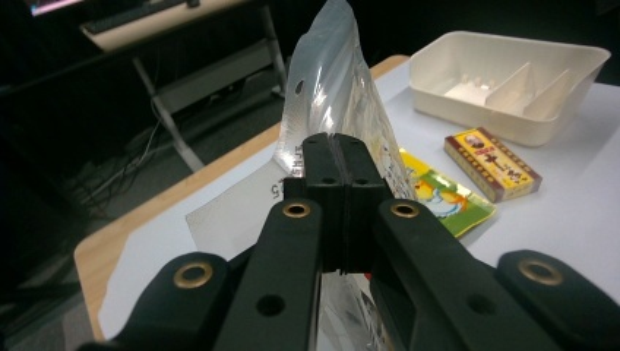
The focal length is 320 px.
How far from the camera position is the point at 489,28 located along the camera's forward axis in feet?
3.248

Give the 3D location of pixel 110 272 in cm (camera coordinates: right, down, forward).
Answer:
(-27.9, 13.5, 43.9)

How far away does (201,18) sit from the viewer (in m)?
1.175

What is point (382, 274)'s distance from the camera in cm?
8.4

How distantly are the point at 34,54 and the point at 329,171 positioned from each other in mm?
2004

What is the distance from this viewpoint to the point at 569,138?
0.448 meters

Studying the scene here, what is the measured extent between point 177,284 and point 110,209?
1.850 meters

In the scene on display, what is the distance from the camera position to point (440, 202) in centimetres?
38.2

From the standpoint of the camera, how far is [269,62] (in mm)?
2013

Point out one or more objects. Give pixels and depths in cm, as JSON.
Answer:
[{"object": "bag", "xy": [332, 81], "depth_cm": 14.2}]

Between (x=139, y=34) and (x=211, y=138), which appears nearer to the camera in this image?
(x=139, y=34)

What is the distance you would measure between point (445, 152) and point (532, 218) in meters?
0.148

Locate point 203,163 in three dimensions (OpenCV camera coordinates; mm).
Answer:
(-590, -72, 1764)

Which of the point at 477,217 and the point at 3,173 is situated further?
the point at 3,173

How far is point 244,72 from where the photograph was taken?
193.2 centimetres

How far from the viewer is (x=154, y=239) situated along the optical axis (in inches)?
17.74

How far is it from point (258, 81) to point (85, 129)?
118.6cm

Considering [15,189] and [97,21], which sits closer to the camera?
[15,189]
